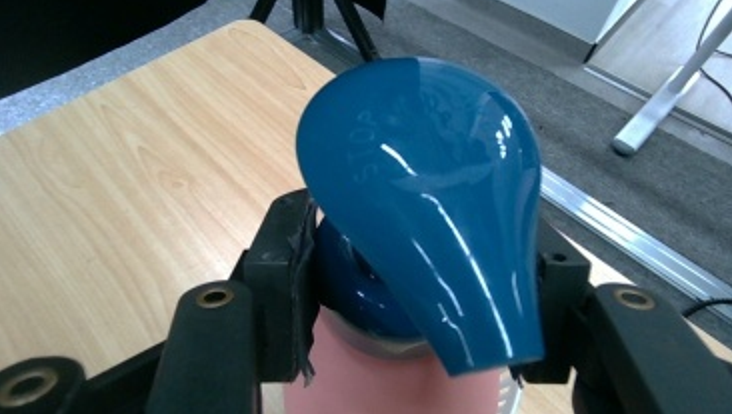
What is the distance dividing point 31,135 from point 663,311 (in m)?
0.500

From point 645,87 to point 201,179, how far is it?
1.461 metres

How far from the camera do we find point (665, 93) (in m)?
1.318

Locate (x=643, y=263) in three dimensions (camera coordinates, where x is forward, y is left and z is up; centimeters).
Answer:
(104.0, -65.6, -13.3)

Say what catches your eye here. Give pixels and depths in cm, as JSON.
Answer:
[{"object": "glossy blue cap", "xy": [425, 199], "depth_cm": 6.3}]

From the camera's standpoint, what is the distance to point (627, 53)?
57.20 inches

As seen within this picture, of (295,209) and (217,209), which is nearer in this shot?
(295,209)

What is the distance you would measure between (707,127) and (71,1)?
1.732 metres

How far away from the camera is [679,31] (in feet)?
5.036

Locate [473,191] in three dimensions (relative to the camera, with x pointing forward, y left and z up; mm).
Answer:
(64, -16, 2)

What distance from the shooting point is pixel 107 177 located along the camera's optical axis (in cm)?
37.9

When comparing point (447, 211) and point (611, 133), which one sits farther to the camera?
point (611, 133)

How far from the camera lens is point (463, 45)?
146.5cm

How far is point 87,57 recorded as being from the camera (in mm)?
1116

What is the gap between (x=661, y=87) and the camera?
1.364 m

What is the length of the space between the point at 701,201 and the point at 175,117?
4.235ft

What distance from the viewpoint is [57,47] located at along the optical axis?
1.024 m
